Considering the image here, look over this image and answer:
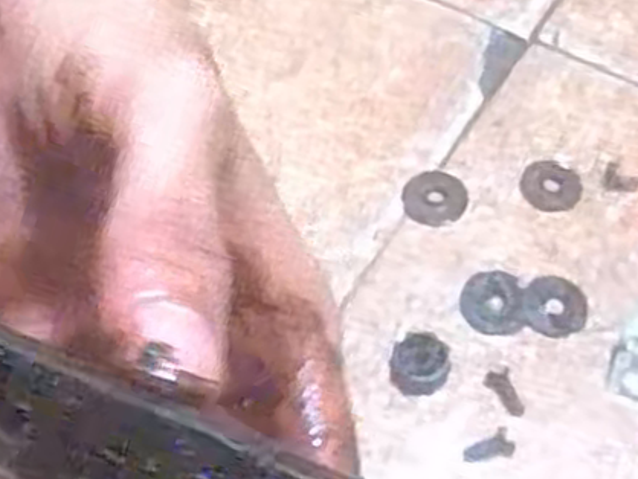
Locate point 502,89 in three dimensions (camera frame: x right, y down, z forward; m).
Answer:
(0.091, -0.075, 0.548)

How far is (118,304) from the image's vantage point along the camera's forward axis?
0.524 ft

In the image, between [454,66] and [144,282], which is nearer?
[144,282]

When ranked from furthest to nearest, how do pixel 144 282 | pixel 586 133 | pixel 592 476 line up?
pixel 586 133
pixel 592 476
pixel 144 282

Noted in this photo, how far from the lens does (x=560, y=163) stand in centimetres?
52.2

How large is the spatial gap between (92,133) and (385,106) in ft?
1.192

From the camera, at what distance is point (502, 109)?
0.542 m

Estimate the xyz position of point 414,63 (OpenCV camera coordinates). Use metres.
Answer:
(0.048, -0.090, 0.561)

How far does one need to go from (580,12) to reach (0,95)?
40.5cm

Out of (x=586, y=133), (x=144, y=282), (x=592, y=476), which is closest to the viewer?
(x=144, y=282)

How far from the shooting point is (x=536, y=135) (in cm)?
53.1

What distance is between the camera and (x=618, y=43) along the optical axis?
561mm

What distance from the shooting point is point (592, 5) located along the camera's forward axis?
0.576 metres

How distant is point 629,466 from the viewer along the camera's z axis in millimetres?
449

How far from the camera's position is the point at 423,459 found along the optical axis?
0.450 meters

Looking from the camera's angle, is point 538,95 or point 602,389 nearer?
point 602,389

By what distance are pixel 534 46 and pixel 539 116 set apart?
47 mm

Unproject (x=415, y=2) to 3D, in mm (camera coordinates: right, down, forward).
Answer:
(51, -126, 583)

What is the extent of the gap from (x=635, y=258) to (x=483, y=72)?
12.3 centimetres

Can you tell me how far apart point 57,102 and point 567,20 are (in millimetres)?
418

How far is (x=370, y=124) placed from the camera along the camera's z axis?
21.18 inches

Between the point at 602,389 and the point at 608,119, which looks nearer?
the point at 602,389

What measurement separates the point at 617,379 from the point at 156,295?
34.0 cm
